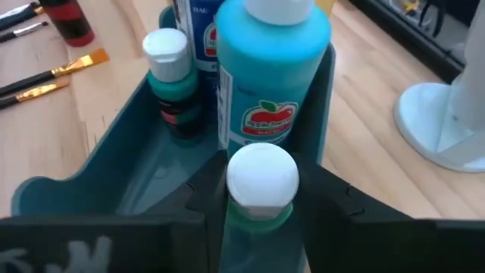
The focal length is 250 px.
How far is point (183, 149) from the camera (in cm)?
21.6
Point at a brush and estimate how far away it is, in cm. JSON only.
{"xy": [98, 57], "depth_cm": 27.5}
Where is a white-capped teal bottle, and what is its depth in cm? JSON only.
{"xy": [261, 242], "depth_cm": 18.0}
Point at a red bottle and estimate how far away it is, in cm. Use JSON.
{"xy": [61, 19], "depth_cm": 25.6}
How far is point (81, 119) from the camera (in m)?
0.234
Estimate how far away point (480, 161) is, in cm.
21.2
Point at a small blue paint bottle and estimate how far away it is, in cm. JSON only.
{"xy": [273, 31], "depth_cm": 9.4}
